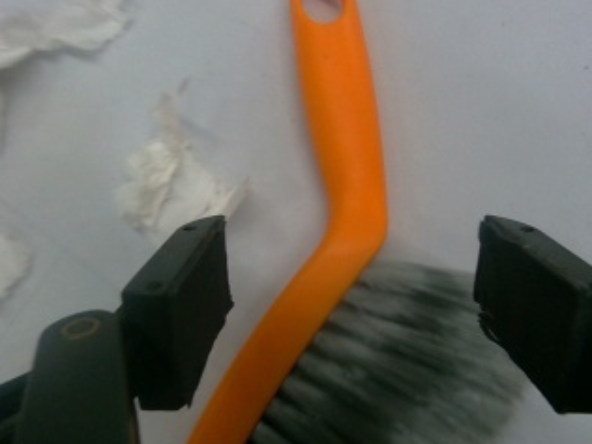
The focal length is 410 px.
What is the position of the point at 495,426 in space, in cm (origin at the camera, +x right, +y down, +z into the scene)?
(6.1, 6.3, 12.1)

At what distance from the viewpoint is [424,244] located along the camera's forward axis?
0.449 feet

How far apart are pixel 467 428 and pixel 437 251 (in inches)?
2.15

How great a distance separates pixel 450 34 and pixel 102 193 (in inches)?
5.56

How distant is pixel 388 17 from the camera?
149 mm

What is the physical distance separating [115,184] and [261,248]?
6.0 cm

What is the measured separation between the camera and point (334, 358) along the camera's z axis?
12.5 cm

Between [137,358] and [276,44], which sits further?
[276,44]

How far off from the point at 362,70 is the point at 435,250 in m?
0.067

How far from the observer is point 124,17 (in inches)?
6.37

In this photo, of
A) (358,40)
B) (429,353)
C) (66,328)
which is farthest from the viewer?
(358,40)

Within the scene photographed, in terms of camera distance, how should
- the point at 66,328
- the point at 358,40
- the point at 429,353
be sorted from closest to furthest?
1. the point at 66,328
2. the point at 429,353
3. the point at 358,40

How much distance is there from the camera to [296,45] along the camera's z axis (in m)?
0.147

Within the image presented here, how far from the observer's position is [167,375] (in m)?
0.071

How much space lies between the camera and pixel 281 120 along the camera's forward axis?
14.9 cm

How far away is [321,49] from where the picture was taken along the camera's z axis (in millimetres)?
139

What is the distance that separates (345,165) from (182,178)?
2.24 inches

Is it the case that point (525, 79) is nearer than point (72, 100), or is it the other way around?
point (525, 79)

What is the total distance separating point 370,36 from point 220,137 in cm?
6.7

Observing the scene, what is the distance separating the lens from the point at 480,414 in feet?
0.394

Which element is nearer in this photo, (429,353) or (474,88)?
(429,353)

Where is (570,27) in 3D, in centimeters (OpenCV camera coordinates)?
(9.9, -7.0, 14.1)

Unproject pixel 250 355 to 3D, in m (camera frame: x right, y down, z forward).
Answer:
(-0.014, 0.041, 0.128)
